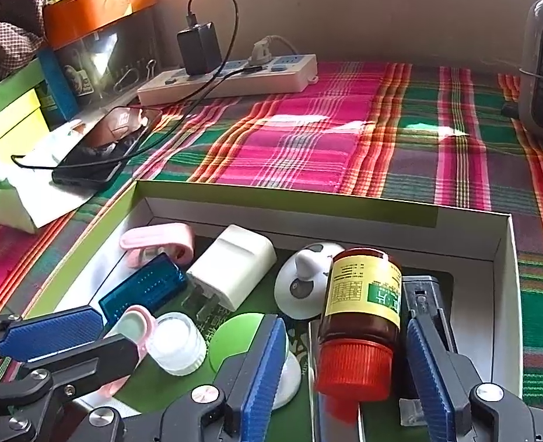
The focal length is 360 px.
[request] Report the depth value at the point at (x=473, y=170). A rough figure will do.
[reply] about 24 cm
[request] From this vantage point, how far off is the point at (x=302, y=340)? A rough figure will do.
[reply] about 17 cm
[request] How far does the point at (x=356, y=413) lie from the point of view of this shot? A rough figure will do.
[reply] about 12 cm
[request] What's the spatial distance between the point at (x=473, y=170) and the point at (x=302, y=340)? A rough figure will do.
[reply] about 18 cm
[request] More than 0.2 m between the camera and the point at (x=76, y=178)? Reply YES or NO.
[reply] YES
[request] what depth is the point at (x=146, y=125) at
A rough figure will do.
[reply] about 40 cm
